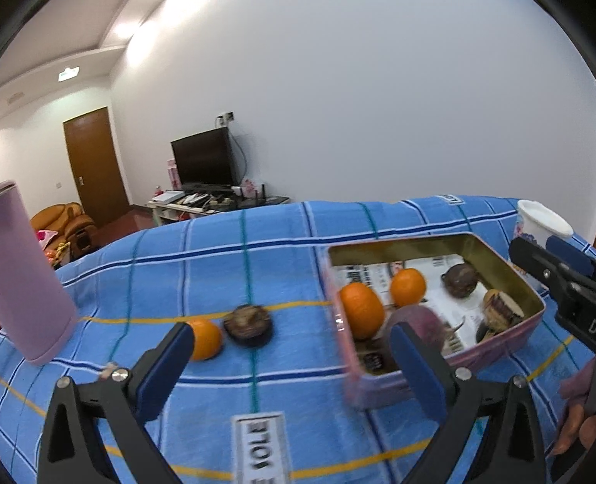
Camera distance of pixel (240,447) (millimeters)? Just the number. 109
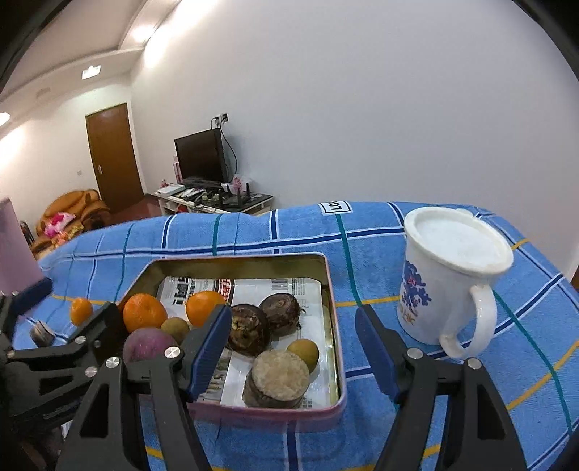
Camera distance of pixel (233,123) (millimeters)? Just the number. 1460
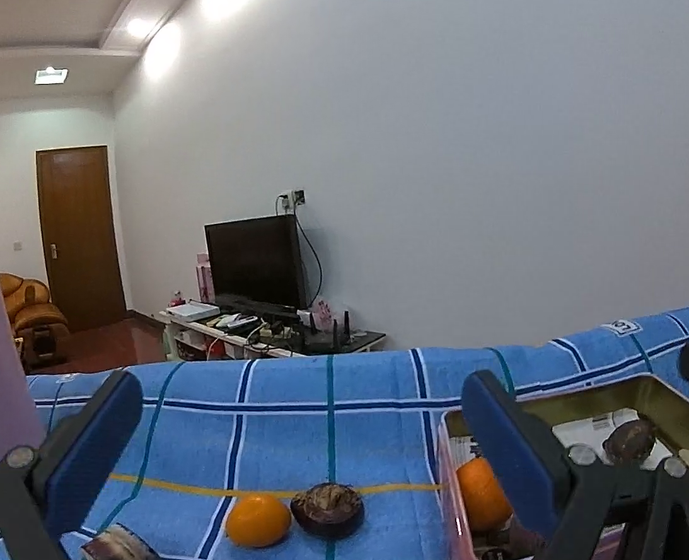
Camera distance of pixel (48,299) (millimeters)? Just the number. 2852
